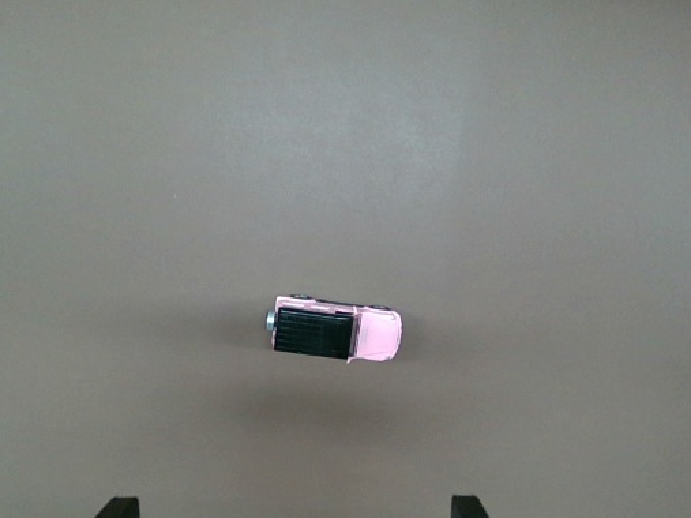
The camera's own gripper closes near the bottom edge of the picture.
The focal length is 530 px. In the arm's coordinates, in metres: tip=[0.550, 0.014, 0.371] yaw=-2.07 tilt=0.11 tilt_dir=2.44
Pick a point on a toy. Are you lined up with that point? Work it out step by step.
Toy: pixel (305, 325)
Where the gripper would land: (327, 301)
Offset right in the image ≈ -0.019 m
Offset up in the image ≈ -0.018 m
Image right, in the arm's axes = (cos(yaw), sin(yaw)) = (cos(-2.07), sin(-2.07)) = (-0.479, -0.878)
Image up, in the arm's axes = (-sin(yaw), cos(yaw)) = (0.878, -0.479)
Move = offset right × image right + offset up × image up = -0.019 × (-0.479, -0.878) + (-0.018) × (0.878, -0.479) = (-0.007, 0.025) m
New position = tip + move = (0.550, 0.014) + (-0.007, 0.025) = (0.543, 0.039) m
Distance to move = √((-0.007)² + 0.025²) = 0.026 m
Lined up (within 0.02 m)? 0.026 ≥ 0.02, so no
